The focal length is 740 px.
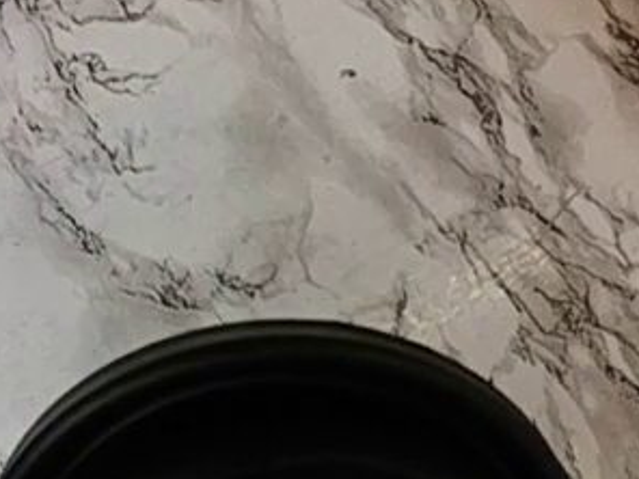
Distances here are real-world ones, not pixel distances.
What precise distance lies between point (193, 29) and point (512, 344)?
148mm

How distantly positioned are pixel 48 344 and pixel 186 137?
79mm

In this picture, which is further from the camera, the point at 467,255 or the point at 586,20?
the point at 586,20

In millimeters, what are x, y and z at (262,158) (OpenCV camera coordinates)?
(-18, -26, 237)

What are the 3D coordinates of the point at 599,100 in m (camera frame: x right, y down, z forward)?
(0.101, -0.052, 0.255)

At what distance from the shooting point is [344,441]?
0.257 ft

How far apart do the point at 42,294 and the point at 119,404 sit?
153 millimetres

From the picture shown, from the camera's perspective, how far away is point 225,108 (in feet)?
0.785

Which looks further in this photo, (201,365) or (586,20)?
(586,20)

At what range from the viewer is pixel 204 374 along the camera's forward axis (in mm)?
84

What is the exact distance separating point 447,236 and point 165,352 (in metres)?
0.165

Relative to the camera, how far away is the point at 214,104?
23.9cm

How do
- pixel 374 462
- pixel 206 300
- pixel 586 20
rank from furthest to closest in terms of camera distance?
pixel 586 20 → pixel 206 300 → pixel 374 462

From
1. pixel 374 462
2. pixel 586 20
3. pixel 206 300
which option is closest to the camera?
pixel 374 462

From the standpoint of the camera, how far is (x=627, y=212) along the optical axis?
248 mm

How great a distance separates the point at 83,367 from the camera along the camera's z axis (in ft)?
0.718

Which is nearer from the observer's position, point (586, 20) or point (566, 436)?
point (566, 436)

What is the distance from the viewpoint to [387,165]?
0.792 feet

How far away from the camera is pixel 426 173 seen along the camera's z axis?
24.2 cm

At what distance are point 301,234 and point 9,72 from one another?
11.3 centimetres

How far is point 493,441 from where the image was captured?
87mm

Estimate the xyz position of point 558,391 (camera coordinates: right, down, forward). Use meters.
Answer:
(0.079, 0.049, 0.234)

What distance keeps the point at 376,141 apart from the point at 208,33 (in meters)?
0.067
